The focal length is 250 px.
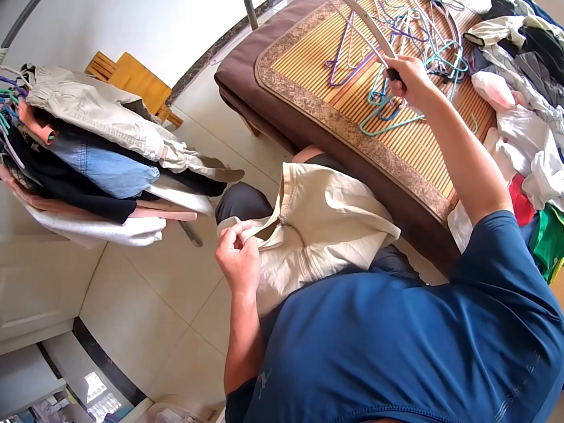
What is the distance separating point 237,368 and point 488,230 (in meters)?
0.466

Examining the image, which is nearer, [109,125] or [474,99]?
[109,125]

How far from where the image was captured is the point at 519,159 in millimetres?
347

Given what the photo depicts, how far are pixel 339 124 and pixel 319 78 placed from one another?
4.97 inches

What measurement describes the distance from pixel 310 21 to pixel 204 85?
2.490 feet

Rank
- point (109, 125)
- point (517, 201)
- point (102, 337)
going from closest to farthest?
point (109, 125)
point (517, 201)
point (102, 337)

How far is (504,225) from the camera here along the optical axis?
234 mm

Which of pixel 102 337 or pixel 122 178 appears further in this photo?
pixel 102 337

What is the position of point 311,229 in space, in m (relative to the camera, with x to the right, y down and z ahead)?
(0.063, 0.039, 0.526)

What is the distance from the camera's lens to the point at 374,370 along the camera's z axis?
175 millimetres

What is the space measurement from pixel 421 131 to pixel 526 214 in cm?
30.9

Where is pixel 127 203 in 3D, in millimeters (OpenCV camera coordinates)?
(-294, -16, 401)

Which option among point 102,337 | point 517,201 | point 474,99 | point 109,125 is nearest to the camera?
point 109,125

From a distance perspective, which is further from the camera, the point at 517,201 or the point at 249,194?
the point at 249,194

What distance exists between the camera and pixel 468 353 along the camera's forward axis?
14.2 cm

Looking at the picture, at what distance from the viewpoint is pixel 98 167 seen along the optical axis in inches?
12.36

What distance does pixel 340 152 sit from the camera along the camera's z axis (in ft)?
1.659

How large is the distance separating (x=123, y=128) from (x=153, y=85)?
0.639 metres

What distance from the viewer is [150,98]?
85.0cm

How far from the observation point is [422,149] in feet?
1.474

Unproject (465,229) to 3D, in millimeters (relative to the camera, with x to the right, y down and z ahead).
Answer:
(368, 36, 396)

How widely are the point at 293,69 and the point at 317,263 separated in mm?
428

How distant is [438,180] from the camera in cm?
43.9
